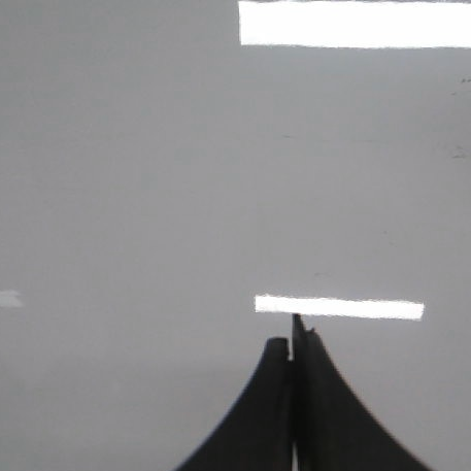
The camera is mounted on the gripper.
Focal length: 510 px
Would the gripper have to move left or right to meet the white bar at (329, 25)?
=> Right
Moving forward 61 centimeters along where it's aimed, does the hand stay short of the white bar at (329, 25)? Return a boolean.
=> False
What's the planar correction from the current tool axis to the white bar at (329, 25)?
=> 2.6 centimeters to the right, 8.4 centimeters up
